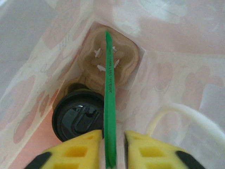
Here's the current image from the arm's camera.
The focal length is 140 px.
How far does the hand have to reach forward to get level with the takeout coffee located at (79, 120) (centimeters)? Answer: 8.5 centimeters.
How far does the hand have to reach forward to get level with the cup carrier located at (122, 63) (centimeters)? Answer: 21.2 centimeters.
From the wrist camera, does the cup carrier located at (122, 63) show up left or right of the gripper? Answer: Right.
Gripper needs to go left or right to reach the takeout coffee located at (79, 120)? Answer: Left.
